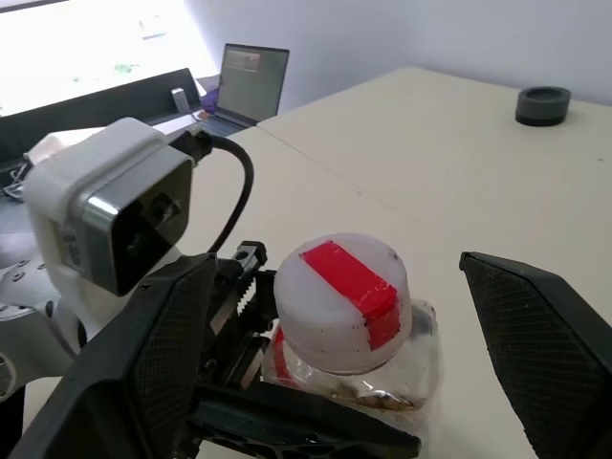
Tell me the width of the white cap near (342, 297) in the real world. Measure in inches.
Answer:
1.3 in
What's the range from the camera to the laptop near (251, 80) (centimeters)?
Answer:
94.9 cm
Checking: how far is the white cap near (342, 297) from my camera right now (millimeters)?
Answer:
93 mm
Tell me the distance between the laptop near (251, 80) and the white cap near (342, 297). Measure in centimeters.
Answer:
95.4 cm
